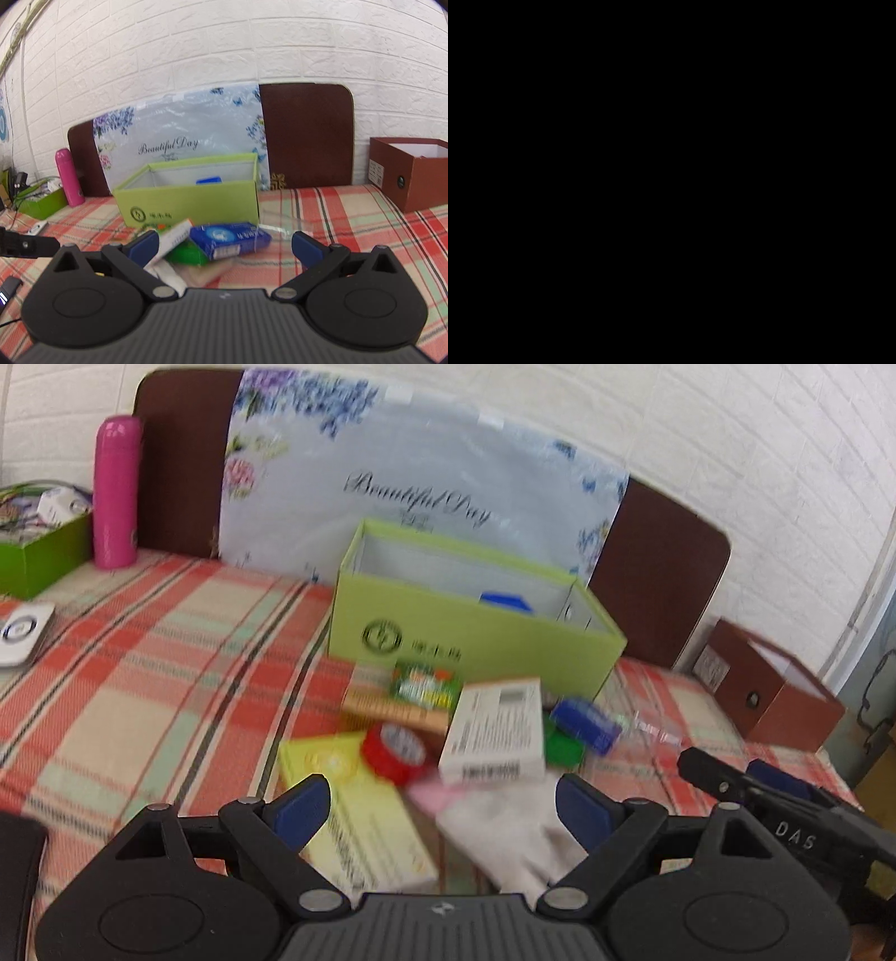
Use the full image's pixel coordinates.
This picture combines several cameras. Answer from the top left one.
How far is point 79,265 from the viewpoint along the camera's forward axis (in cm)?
6.0

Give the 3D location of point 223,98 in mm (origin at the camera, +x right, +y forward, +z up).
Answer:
(-2, 434, 182)

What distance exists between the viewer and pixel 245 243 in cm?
27.1

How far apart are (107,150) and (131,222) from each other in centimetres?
26.9

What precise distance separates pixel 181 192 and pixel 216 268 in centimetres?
14.3

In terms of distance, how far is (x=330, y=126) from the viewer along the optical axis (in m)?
0.409

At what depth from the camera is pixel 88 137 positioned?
54.4 centimetres

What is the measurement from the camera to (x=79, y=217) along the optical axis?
0.469 m

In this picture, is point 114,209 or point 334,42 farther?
point 114,209

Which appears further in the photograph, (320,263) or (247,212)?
(247,212)

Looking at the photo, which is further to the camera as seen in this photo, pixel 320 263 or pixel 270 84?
pixel 270 84

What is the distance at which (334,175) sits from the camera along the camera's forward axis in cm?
44.4

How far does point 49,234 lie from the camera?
39.4 centimetres

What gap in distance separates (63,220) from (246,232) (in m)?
0.520

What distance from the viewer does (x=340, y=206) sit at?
35.5 cm

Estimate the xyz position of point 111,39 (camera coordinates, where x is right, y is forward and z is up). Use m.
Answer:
(-0.330, 0.437, 0.413)

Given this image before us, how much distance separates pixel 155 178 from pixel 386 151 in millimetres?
552
